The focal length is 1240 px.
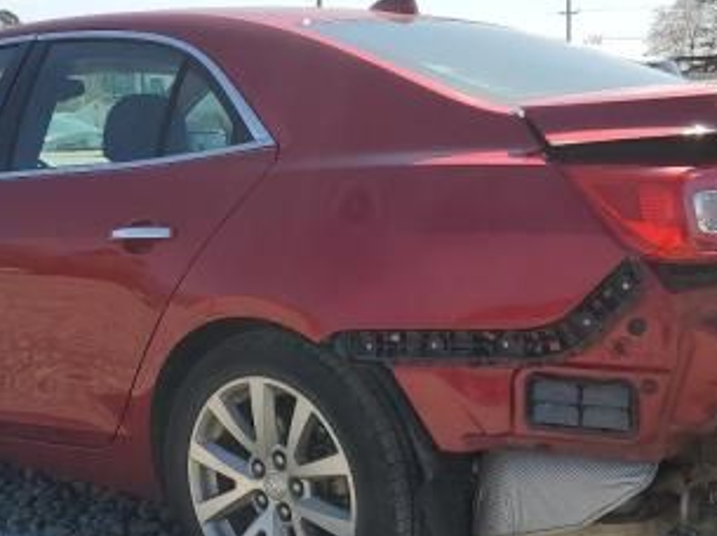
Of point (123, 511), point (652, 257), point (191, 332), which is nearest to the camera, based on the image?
point (652, 257)

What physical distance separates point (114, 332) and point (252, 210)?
592 millimetres

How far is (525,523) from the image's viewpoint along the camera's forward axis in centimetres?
279

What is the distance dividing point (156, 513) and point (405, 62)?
5.85ft

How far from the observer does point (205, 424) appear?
3.21 meters

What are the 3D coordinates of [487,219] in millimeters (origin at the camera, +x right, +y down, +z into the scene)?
(277, -103, 2709)

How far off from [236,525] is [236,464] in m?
0.21

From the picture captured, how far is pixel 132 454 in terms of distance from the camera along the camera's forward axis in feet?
11.3

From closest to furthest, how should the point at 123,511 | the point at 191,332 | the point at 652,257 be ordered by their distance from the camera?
the point at 652,257
the point at 191,332
the point at 123,511

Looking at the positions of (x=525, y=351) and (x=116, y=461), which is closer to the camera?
(x=525, y=351)

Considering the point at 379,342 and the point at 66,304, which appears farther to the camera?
the point at 66,304

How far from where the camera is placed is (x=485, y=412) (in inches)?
108

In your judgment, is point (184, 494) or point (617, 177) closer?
point (617, 177)

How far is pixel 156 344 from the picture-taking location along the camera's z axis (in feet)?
10.7

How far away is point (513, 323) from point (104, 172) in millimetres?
1353

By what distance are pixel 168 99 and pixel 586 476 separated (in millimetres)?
1546

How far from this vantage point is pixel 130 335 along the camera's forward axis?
3323mm

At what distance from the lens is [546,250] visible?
8.69 ft

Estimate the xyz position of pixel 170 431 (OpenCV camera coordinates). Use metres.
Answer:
(-0.50, 0.44, 3.28)

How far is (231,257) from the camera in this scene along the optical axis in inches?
121

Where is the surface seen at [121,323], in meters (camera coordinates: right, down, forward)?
(-0.65, 0.15, 3.34)

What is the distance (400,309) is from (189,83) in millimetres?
1004

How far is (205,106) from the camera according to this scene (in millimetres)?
3330
